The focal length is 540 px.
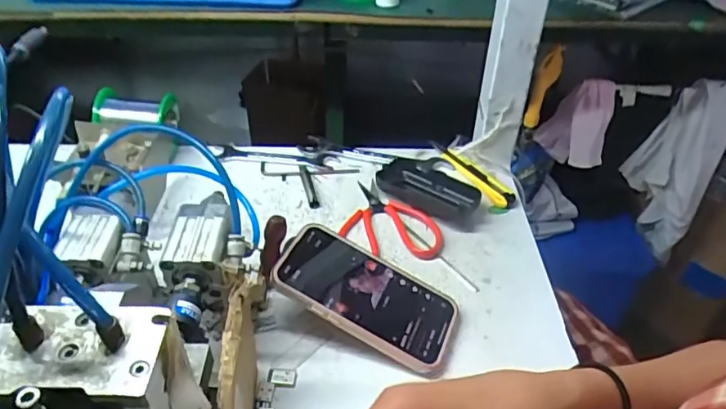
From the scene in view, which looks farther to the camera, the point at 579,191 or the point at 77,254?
the point at 579,191

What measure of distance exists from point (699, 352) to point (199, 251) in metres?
0.338

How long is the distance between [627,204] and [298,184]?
0.762 meters

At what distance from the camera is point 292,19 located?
2.036 ft

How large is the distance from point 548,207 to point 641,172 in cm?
17.2

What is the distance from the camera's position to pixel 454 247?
0.528 m

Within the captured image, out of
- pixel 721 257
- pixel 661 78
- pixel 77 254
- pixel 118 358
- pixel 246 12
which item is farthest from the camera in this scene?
pixel 721 257

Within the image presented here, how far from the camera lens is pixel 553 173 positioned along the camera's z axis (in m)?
1.083

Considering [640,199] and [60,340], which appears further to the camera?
[640,199]

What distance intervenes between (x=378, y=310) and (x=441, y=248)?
120mm

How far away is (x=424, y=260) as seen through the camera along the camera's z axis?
0.517 meters

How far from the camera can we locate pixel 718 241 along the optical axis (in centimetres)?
105.0

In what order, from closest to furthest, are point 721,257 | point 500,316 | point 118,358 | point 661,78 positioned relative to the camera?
point 118,358 < point 500,316 < point 661,78 < point 721,257

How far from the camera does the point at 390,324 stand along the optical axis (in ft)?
1.409

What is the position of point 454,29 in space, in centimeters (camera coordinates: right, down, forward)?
(10.8, -20.6, 63.7)

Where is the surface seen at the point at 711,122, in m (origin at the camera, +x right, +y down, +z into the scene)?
(0.570, -0.134, 0.882)

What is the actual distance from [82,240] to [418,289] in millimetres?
263

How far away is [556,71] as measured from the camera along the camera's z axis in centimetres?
85.4

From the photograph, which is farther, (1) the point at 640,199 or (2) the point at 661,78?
(1) the point at 640,199

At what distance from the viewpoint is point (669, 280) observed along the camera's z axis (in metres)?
1.126

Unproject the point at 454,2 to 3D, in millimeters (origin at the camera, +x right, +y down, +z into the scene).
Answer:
(123, -269, 721)

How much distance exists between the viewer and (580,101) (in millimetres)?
867

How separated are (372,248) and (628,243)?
29.63 inches
